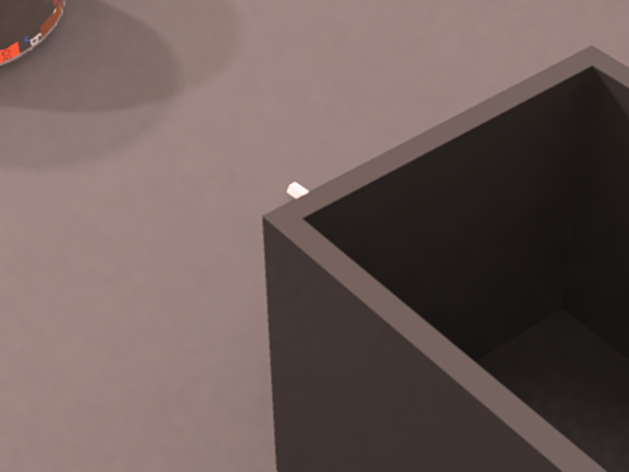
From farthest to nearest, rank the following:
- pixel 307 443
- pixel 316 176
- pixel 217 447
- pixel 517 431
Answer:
pixel 316 176, pixel 217 447, pixel 307 443, pixel 517 431

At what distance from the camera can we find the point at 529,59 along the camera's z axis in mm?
478

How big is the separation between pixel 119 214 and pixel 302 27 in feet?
0.351

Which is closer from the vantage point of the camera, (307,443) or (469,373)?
(469,373)

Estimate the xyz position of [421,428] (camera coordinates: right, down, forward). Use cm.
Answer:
(2.0, 3.7, 28.5)

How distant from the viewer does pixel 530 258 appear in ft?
1.200

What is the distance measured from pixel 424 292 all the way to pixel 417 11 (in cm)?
18.0

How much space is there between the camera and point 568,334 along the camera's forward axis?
0.382 metres

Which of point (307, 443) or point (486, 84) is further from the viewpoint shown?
point (486, 84)

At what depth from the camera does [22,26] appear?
0.473m

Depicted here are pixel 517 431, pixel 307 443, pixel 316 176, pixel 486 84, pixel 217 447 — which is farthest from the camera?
pixel 486 84

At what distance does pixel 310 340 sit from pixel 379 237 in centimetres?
2.9

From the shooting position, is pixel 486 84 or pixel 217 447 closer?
pixel 217 447

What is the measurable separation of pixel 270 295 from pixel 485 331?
0.077 meters

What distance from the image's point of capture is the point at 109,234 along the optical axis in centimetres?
41.9

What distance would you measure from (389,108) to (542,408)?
130 mm

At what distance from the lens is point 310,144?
448mm

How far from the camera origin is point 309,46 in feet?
1.594

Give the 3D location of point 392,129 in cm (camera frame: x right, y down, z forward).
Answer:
(2.4, -3.2, 45.2)

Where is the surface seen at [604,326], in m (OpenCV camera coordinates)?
(0.073, 0.023, 0.377)

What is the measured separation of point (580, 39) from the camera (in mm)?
486

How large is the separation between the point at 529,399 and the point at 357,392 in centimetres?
7.9

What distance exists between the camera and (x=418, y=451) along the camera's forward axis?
0.291m
